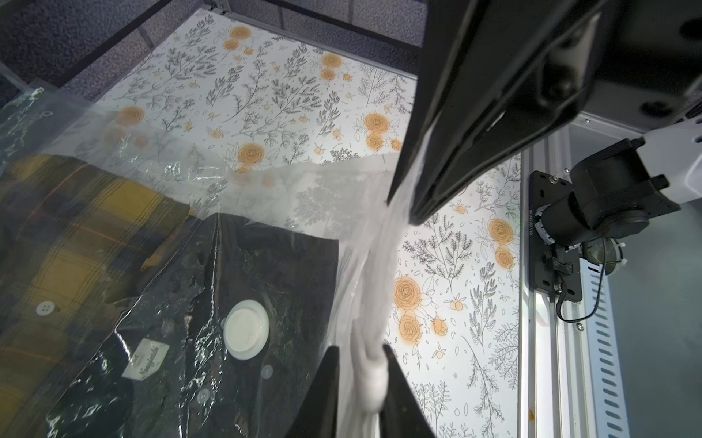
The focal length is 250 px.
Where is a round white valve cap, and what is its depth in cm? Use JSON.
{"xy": [245, 326], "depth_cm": 25.3}
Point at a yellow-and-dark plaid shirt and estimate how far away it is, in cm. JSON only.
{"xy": [84, 224], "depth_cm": 25.8}
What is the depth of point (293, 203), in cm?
35.2
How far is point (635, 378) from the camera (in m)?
0.31
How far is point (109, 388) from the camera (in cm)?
21.6
